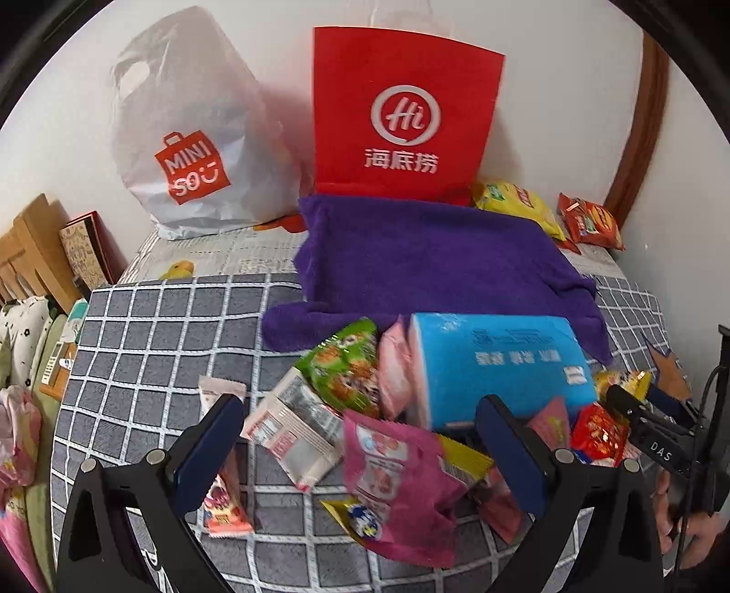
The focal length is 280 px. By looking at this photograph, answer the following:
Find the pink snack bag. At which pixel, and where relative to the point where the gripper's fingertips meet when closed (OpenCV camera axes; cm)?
(401, 479), offset (2.1, 4.6, -0.8)

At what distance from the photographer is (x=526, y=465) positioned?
0.216 ft

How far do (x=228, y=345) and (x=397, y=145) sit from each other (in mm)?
307

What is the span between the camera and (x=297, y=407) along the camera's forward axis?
0.189m

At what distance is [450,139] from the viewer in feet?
0.976

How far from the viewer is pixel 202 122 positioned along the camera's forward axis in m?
0.217

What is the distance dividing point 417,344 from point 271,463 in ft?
0.449

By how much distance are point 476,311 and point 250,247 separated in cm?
28.0

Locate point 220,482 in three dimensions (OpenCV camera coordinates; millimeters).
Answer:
(-93, 110, 145)

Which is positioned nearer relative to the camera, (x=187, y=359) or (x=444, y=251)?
(x=187, y=359)

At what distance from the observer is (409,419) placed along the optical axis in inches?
7.07

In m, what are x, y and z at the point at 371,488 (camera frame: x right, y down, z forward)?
(0.006, 0.088, 0.125)

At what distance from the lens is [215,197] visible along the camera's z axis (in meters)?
0.302

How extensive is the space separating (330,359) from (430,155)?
29.7 cm

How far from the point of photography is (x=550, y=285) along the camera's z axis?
30.3cm

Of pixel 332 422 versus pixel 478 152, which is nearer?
pixel 332 422

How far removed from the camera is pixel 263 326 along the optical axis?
22.2 cm

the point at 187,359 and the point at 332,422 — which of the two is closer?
the point at 332,422
